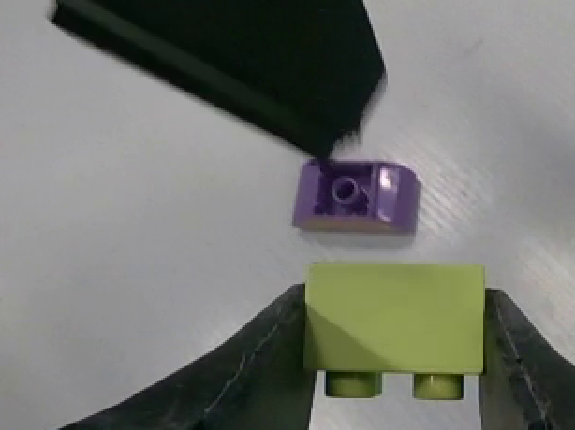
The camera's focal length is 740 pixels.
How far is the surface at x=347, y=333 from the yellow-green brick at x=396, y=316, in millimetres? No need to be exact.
9 mm
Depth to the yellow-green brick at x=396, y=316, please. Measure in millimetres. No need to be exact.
125 mm
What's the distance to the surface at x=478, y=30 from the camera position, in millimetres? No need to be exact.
392 mm
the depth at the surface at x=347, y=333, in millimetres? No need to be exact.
127 mm
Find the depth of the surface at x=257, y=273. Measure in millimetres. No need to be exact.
396 mm
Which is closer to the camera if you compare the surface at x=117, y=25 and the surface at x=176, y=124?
the surface at x=117, y=25
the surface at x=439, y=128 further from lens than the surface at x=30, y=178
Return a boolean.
false
